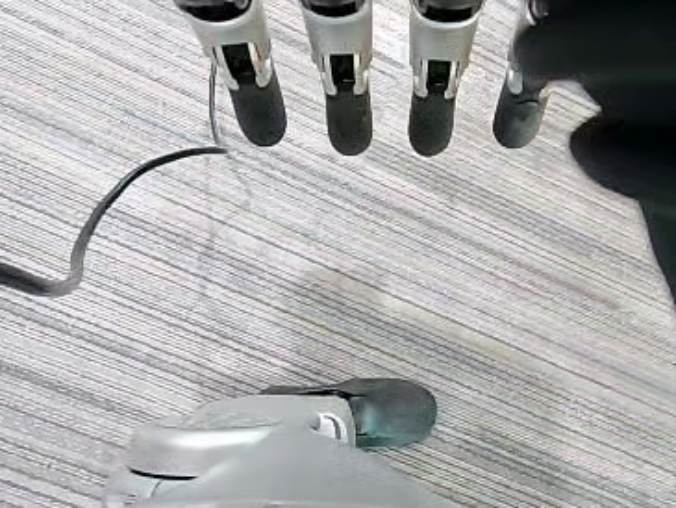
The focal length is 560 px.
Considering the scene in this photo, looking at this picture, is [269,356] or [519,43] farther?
[269,356]

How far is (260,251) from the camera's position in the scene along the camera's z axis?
581mm

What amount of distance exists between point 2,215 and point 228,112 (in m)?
0.230

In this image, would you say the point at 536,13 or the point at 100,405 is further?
the point at 100,405

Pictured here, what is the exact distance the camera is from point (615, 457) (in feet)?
1.900

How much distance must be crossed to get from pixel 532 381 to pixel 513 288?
10.1cm

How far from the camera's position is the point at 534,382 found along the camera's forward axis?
0.586 meters

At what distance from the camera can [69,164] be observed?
0.573 meters

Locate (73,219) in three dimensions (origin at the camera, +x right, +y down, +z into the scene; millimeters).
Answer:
(-249, -34, 565)

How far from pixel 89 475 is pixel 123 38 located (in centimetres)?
42.6

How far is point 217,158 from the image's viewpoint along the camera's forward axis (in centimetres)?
59.4

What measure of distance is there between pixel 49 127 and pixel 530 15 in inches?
23.45

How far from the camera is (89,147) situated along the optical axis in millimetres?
579

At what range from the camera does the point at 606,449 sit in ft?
1.902

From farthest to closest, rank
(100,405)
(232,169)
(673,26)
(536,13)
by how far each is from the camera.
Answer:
(232,169), (100,405), (536,13), (673,26)

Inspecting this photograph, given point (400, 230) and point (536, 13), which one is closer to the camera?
point (536, 13)

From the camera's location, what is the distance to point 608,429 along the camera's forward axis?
58.4cm

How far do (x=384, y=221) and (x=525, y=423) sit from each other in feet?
0.857

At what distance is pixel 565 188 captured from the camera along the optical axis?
63.6 cm

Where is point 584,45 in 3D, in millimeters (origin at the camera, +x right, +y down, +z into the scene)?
(23, -19, 49)

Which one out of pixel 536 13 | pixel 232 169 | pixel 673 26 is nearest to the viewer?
pixel 673 26

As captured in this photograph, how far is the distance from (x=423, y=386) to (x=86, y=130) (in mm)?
423

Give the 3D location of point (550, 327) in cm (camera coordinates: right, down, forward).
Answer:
(23.7, 8.1, 60.0)
